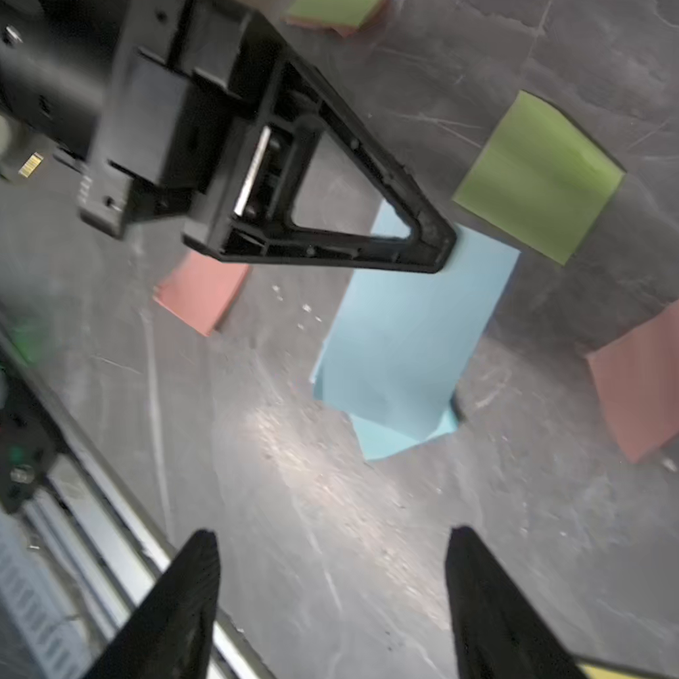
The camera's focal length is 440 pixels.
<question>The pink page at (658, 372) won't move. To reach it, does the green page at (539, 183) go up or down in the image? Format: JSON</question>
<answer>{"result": "down"}</answer>
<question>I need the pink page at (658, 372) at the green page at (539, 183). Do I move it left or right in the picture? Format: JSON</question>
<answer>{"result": "left"}</answer>
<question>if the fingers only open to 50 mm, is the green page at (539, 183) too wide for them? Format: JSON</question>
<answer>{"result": true}</answer>
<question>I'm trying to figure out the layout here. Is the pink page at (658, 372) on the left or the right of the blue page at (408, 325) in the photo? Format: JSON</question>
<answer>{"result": "right"}</answer>
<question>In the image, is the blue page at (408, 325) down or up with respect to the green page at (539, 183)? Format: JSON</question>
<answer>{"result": "down"}</answer>
